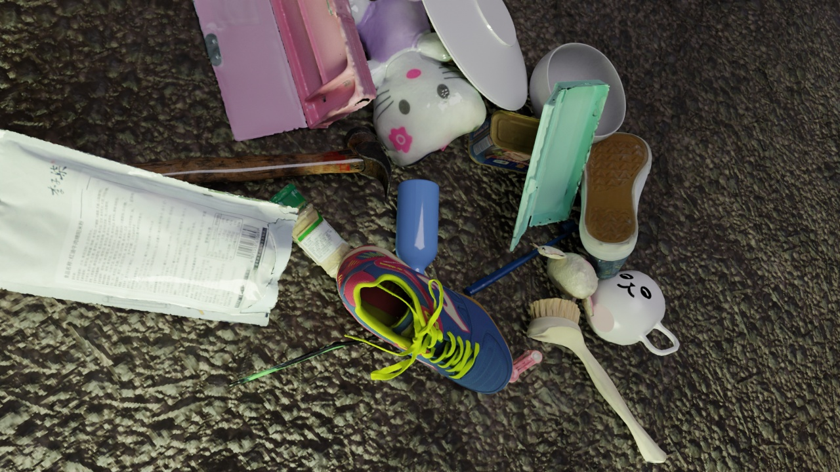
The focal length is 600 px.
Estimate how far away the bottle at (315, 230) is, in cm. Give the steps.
Edge pixels: (276, 194), (340, 264)
True size ≈ 10.2 cm
Size in pixels = √((340 - 276)² + (264 - 194)²) = 95 px
Depth = focal length · true size / size in pixels = 600 · 10.2 / 95 = 64.4 cm
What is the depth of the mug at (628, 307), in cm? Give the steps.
Edge pixels: (599, 282), (678, 349)
True size ≈ 12.7 cm
Size in pixels = √((678 - 599)² + (349 - 282)²) = 104 px
Depth = focal length · true size / size in pixels = 600 · 12.7 / 104 = 73.3 cm
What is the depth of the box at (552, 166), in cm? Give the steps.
Edge pixels: (564, 82), (512, 250)
True size ≈ 20.6 cm
Size in pixels = √((564 - 512)² + (250 - 82)²) = 176 px
Depth = focal length · true size / size in pixels = 600 · 20.6 / 176 = 70.2 cm
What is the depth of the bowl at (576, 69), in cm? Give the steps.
Edge pixels: (593, 47), (594, 142)
True size ≈ 12.5 cm
Size in pixels = √((594 - 593)² + (142 - 47)²) = 95 px
Depth = focal length · true size / size in pixels = 600 · 12.5 / 95 = 78.9 cm
